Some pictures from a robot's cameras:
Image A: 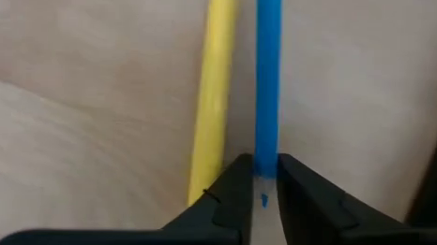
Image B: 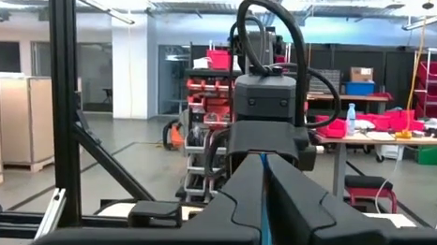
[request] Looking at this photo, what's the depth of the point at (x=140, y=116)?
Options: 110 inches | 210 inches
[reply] 210 inches
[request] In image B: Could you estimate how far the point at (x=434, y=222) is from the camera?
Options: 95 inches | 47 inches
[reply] 95 inches
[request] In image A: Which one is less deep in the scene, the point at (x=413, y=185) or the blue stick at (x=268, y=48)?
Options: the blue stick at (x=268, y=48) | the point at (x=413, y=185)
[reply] the blue stick at (x=268, y=48)
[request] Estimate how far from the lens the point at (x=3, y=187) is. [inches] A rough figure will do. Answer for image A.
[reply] 4 inches
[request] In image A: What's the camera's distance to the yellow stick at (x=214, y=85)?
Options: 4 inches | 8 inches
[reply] 4 inches
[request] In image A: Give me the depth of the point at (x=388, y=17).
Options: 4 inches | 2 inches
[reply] 4 inches
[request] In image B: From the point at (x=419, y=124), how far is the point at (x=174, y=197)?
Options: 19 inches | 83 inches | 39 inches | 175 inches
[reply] 83 inches
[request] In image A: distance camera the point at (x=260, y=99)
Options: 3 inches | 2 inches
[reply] 3 inches
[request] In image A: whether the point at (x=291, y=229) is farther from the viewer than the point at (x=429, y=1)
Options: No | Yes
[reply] No
